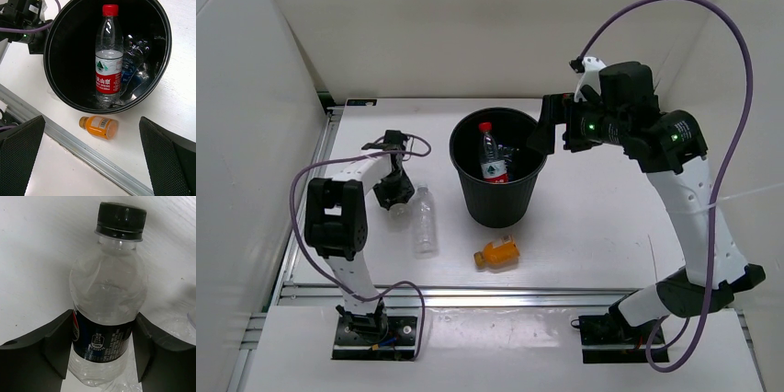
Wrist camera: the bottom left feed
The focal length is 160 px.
(1) Estimate the distance between the fingertips and the black-cap bottle at (107, 289). No need to be exact.
Solution: 5 centimetres
